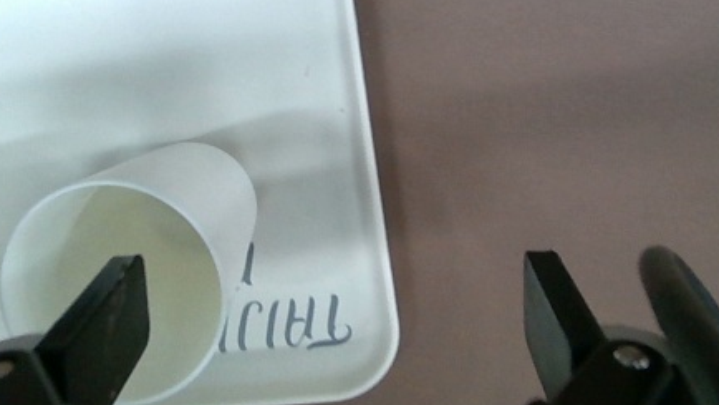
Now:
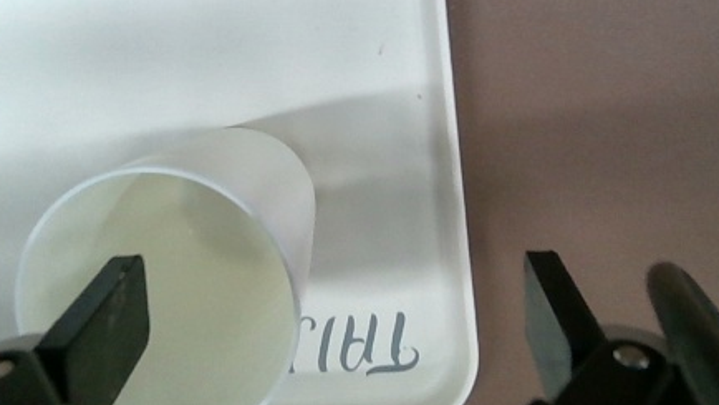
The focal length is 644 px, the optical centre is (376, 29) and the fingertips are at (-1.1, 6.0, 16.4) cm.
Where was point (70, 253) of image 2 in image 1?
[43, 256]
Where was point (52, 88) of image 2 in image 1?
[26, 113]
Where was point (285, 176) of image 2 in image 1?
[224, 183]
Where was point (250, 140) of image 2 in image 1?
[195, 152]
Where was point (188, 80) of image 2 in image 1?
[141, 103]
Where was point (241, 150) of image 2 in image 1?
[186, 162]
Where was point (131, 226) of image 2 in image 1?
[93, 230]
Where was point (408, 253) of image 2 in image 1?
[337, 242]
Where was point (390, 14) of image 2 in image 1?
[312, 41]
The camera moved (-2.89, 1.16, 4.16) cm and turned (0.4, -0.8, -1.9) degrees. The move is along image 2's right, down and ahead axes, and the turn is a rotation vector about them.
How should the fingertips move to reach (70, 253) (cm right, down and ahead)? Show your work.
Match in image 1: (43, 256)
Lens distortion: small, but the parallax is too slight for a reliable depth
Estimated depth ~ 18.6 cm
Right of the camera ~ -9.0 cm
Down from the camera ~ 6.5 cm
From the fingertips = (right, down, depth) - fingertips = (-9.0, 6.5, 18.6) - (-1.1, 6.0, 16.4) = (-7.9, 0.5, 2.2) cm
Is that point where the fingertips would close? no
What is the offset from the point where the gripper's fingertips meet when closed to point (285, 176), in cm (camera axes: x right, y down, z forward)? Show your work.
Match in image 1: (224, 183)
Lens distortion: small
Without the rotation = (224, 183) rotated by (-0.4, 0.8, 1.9) degrees = (228, 182)
Parallax in x = 228 - 285 = -57 px
Pixels from centre = 228 - 376 = -148 px
Depth = (focal length * move right - pixels from centre * move ahead) / parallax = (644 * (-2.89) - (-148) * 4.16) / (-57) = (-1861.16 - (-615.68)) / (-57) = -1245.48 / (-57) = 21.9 cm
Right of the camera = (x - centre x) * depth / focal length = (285 - 376) * 21.9 / 644 = -3.1 cm
Down from the camera = (y - centre y) * depth / focal length = (176 - 29) * 21.9 / 644 = 5.0 cm
From the fingertips = (right, down, depth) - fingertips = (-3.1, 5.0, 21.9) - (-1.1, 6.0, 16.4) = (-2.0, -1.0, 5.5) cm
Is that point where the fingertips would close? no
